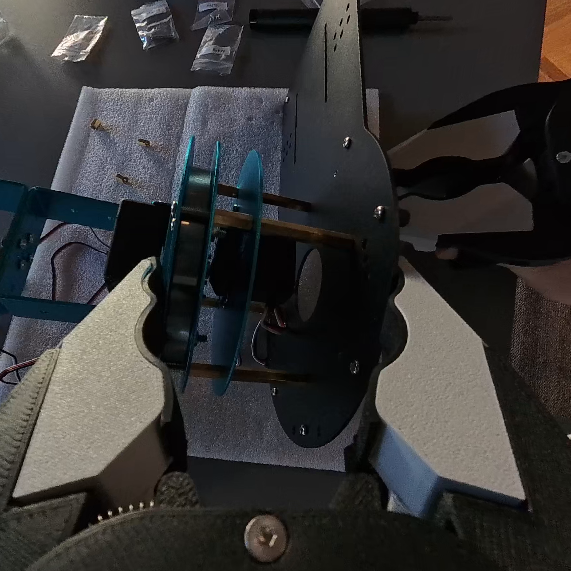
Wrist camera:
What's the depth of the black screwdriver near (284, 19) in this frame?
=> 0.347 m
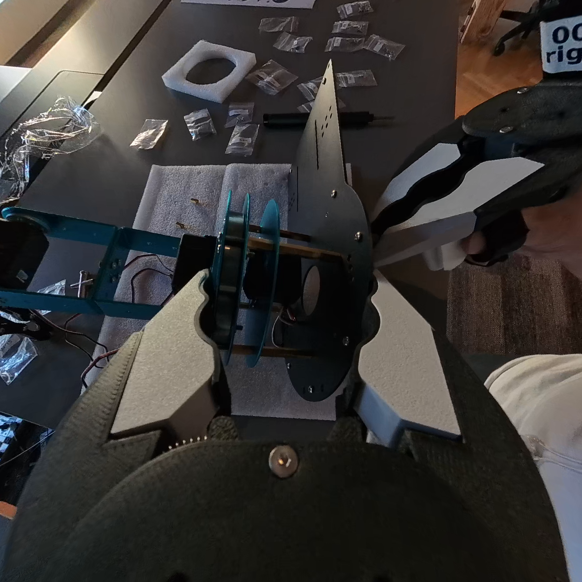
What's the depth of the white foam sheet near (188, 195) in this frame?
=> 0.330 m
